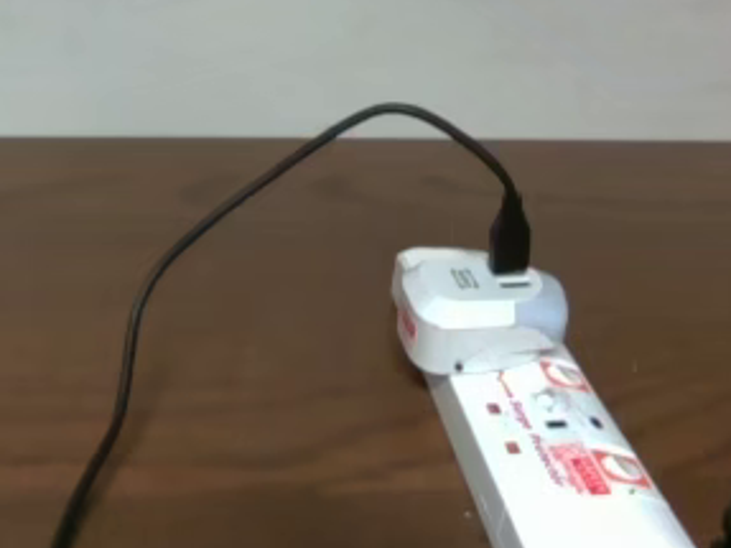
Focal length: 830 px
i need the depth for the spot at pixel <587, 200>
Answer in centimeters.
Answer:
59 centimeters
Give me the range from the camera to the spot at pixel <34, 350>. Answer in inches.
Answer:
15 inches
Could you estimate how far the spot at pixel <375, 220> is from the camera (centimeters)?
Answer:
54 centimeters
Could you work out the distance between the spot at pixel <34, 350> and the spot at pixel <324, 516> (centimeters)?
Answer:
17 centimeters
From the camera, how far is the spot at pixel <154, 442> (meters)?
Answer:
0.35 meters
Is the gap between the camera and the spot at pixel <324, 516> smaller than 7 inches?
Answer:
nope
